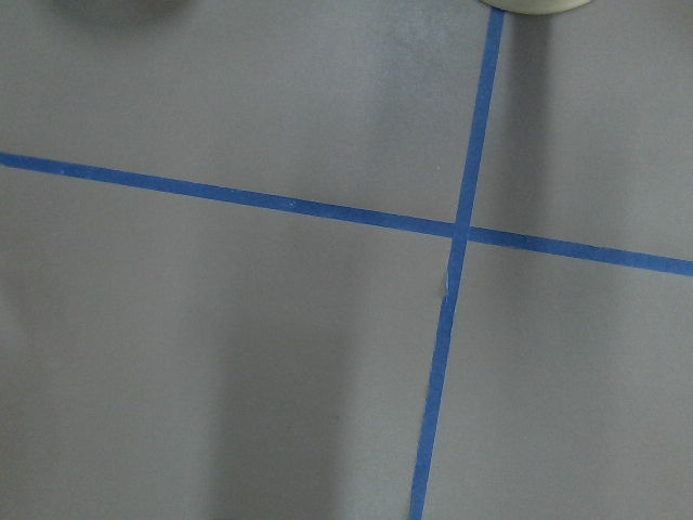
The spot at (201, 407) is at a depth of 13.7 inches.
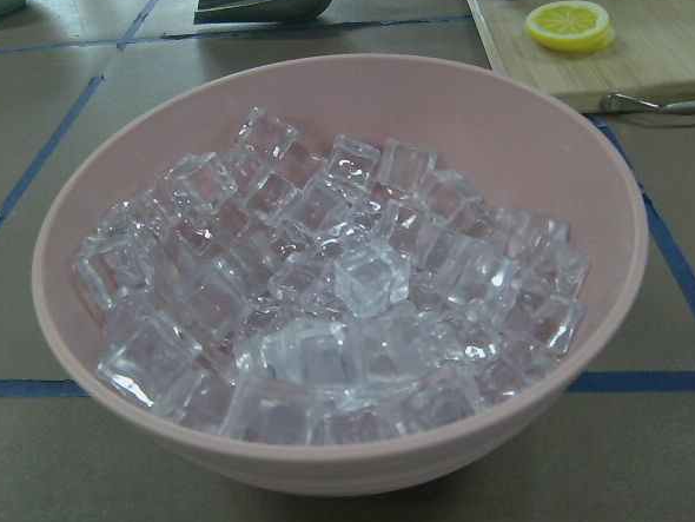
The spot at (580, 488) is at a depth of 8.2 inches.
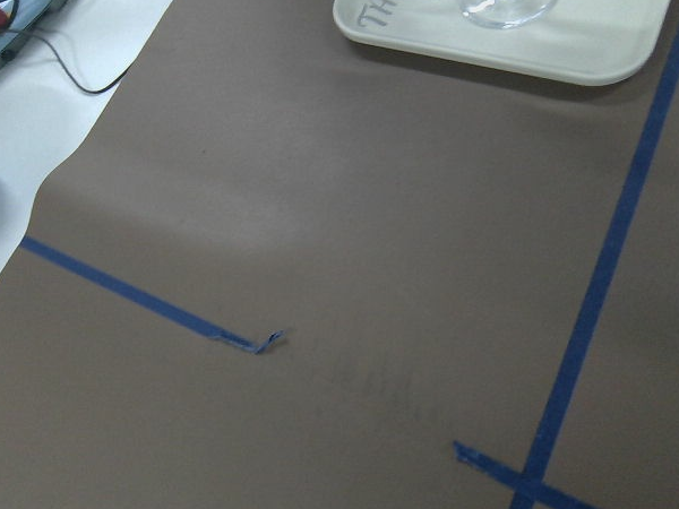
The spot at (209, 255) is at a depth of 14.2 inches.
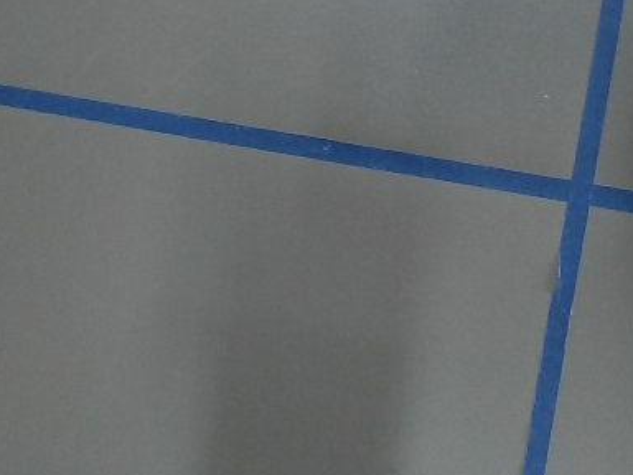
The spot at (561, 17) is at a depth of 13.4 inches.
